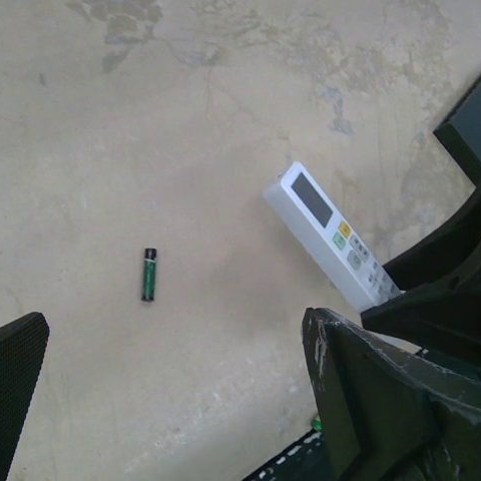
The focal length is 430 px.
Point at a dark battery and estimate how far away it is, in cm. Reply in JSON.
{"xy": [150, 255], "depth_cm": 35.0}
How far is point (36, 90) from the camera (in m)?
0.351
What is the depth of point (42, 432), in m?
0.306
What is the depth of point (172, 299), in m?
0.358
